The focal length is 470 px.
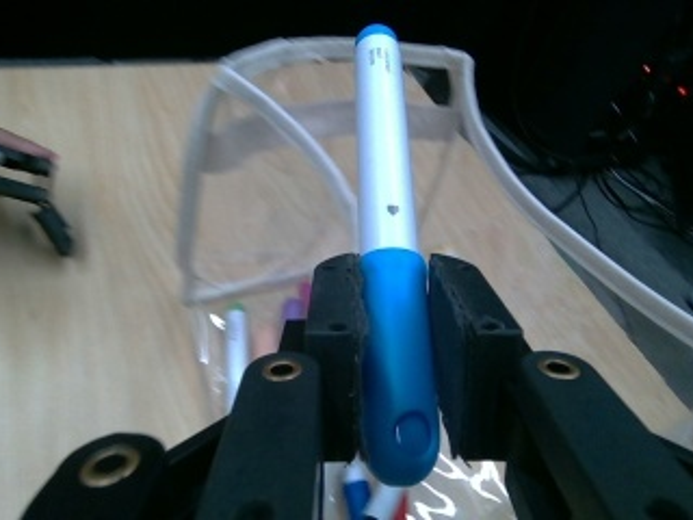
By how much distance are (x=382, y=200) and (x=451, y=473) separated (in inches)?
10.63

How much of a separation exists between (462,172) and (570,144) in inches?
52.15

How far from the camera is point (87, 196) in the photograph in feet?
1.351

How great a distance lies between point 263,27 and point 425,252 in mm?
1315

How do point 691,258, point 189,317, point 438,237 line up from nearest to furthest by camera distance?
1. point 189,317
2. point 438,237
3. point 691,258

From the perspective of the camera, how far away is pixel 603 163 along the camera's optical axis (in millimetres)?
1763

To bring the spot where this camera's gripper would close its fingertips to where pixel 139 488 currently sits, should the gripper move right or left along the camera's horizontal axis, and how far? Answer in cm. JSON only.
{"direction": "left", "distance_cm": 3.4}

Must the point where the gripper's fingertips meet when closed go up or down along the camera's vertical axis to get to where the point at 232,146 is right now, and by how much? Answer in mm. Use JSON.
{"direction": "up", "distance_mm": 65}

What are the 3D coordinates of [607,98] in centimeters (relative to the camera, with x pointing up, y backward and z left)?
(53.9, -154.9, -87.2)

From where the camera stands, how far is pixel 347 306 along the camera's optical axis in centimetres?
8.4

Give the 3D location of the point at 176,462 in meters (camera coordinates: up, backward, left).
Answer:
(-0.027, -0.062, 0.022)

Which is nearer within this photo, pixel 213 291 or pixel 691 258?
pixel 213 291

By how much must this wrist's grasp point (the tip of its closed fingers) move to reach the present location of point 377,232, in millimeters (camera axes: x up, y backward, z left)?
(13, -3, 3)

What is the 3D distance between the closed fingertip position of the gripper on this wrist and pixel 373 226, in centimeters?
1.7

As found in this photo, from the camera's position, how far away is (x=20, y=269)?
355 mm

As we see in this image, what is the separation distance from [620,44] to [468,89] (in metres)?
1.532

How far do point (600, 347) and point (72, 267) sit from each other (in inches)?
18.00

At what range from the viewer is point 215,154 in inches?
9.44

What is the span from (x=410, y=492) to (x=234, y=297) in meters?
0.193

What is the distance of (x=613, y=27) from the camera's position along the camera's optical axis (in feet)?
4.632

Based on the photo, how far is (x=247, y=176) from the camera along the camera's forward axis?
0.469 metres

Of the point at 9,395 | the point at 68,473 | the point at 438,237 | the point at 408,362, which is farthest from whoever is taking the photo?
the point at 438,237

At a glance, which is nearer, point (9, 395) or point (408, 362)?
point (408, 362)

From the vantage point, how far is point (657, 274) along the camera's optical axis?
1.550 metres

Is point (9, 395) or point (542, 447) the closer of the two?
point (542, 447)

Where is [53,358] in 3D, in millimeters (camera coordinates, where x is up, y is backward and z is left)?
(-66, -319, 198)

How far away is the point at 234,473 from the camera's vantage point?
5.2 centimetres
